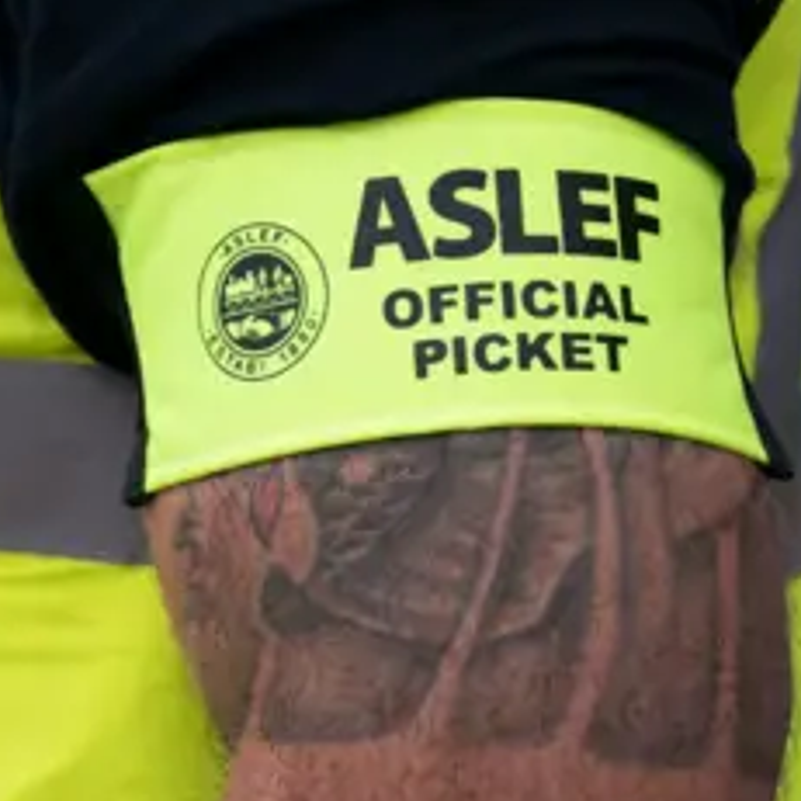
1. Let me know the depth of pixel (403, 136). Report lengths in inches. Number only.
30.8
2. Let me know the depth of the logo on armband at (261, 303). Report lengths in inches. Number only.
31.1
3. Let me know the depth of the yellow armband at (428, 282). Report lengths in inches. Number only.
30.8
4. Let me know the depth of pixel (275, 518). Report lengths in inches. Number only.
31.2
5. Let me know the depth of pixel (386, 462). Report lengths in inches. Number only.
30.9
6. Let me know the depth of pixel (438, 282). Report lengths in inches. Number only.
30.8
